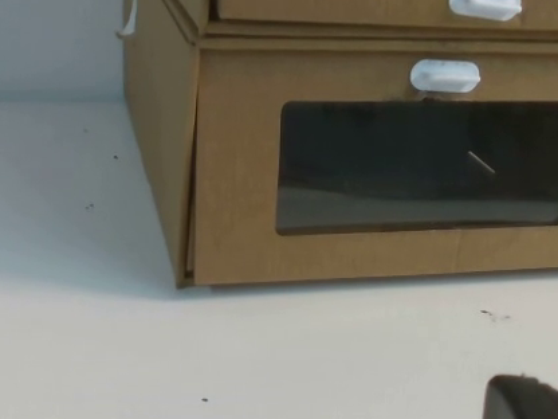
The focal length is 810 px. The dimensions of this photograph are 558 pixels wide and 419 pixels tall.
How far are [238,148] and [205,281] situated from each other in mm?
79

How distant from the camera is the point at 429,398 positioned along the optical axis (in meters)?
0.401

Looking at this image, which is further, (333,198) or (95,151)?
(95,151)

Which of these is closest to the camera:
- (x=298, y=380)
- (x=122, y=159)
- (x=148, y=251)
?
(x=298, y=380)

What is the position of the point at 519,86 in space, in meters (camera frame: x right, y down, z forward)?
(0.131, -0.066, 0.460)

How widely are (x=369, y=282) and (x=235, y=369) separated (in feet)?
0.410

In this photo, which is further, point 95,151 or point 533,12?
point 95,151

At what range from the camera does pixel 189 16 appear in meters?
0.435

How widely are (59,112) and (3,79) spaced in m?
0.061

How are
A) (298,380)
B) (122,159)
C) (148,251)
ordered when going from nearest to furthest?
(298,380), (148,251), (122,159)

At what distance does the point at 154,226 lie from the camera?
0.538 metres

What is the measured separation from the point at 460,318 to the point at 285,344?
4.26 inches

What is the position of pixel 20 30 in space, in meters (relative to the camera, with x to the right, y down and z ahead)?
(-0.224, -0.155, 0.713)

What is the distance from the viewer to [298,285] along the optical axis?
48.6 centimetres

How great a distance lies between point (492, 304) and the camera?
1.600 feet

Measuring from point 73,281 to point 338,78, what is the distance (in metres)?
0.189

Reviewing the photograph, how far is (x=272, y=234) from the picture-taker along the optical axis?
461 millimetres

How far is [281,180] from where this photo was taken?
1.482 ft

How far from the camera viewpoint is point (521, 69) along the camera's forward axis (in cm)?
45.5

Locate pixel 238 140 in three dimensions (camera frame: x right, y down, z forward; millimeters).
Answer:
(-22, -37, 435)

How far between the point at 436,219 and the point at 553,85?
9.6 cm

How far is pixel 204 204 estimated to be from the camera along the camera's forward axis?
444 millimetres

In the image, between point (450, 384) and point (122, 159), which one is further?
point (122, 159)
